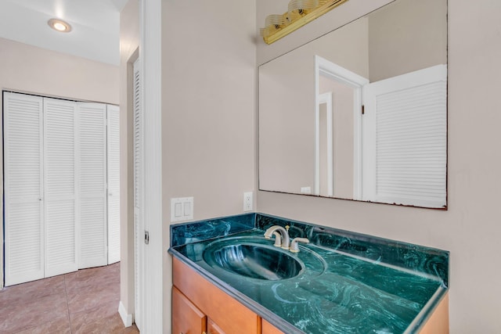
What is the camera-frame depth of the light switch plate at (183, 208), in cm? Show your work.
Edges: (182, 197), (182, 221)
Real size parallel to the image plane ≈ 12.6 cm
Apparent size = 221 - 197 = 24 px
Focal length ≈ 240 px
Depth = focal length × real size / apparent size = 240 × 12.6 / 24 = 126.0 cm
